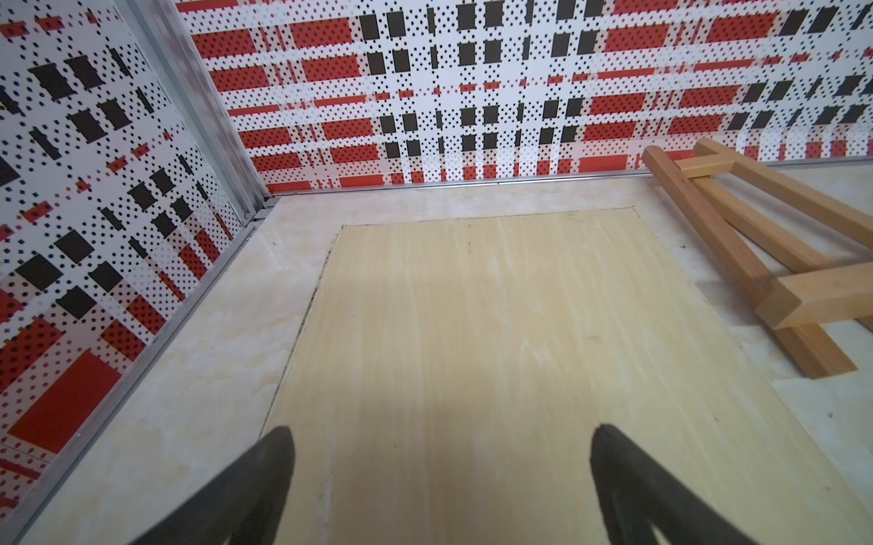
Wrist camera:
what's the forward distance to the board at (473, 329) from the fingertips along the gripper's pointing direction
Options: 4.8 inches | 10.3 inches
4.8 inches
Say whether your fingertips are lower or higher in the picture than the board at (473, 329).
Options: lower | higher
lower
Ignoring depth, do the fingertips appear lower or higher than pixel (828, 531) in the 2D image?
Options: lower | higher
higher
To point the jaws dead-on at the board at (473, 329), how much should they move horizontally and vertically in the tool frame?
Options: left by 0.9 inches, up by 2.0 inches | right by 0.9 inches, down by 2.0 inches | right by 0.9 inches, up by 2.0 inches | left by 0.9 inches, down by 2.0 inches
right by 0.9 inches, down by 2.0 inches
